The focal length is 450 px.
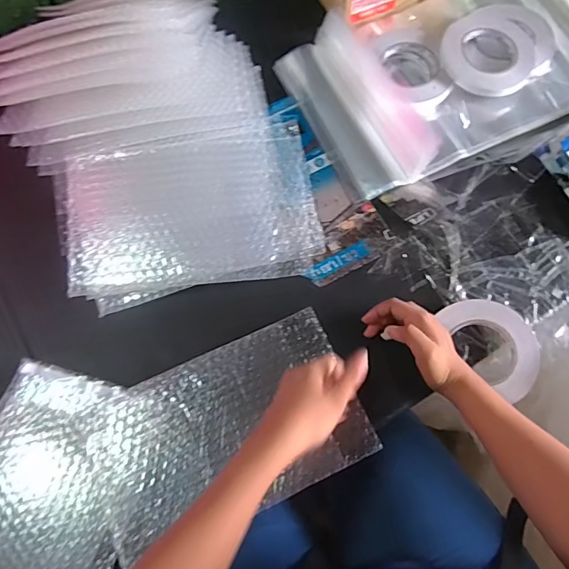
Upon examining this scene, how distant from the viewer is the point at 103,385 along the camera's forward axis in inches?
21.34

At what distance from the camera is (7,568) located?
0.466 meters

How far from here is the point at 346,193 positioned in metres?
0.620

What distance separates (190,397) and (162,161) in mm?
299

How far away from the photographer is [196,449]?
1.641 feet

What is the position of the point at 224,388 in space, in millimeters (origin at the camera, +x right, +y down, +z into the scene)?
(-69, 121, 524)

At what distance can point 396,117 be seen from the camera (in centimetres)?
60.4

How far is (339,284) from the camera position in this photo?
1.882ft

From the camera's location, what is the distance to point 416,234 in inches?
23.32

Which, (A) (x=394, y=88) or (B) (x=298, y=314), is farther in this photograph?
(A) (x=394, y=88)

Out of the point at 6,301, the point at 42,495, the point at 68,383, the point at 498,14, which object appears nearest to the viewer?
the point at 42,495

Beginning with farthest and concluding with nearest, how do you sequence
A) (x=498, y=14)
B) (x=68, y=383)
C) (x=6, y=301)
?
(x=498, y=14) → (x=6, y=301) → (x=68, y=383)

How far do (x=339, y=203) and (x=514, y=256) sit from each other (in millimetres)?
236

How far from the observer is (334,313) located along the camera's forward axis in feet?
1.842

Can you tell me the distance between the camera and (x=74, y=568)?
46.5 centimetres

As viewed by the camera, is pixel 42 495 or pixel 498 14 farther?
pixel 498 14

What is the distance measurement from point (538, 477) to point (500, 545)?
0.541ft

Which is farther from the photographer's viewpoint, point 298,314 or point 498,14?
point 498,14

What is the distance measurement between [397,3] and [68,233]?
575 mm

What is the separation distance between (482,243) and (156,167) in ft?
1.403

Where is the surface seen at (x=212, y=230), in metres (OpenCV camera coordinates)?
(-0.088, -0.067, 0.577)

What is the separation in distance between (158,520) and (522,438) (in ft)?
1.219

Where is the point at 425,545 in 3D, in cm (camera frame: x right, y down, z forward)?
(15.2, 28.2, 46.8)
